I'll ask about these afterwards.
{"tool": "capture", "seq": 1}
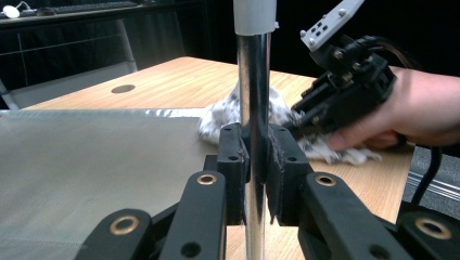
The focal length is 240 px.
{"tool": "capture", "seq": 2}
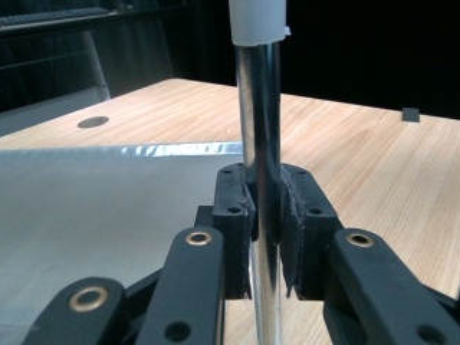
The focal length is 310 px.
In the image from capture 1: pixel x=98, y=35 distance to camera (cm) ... 158.7
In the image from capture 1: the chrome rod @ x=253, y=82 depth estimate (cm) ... 8.1
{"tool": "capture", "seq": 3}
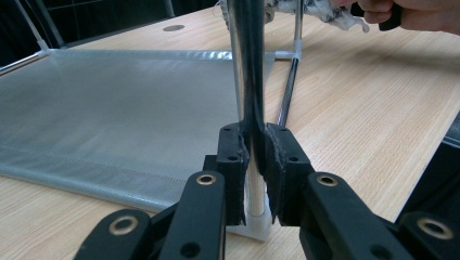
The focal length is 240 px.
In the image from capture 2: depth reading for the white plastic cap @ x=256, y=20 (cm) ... 7.1
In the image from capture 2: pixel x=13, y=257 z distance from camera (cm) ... 25.6
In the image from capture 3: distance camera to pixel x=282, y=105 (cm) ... 24.5
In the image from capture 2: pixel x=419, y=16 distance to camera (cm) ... 81.3
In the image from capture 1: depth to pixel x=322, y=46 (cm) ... 21.4
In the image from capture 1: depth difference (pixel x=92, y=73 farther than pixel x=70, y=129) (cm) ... 126.3
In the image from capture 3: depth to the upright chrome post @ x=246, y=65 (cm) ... 7.6
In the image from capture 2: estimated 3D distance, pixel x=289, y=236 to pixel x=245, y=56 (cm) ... 4.9
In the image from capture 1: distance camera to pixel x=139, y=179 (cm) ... 26.3
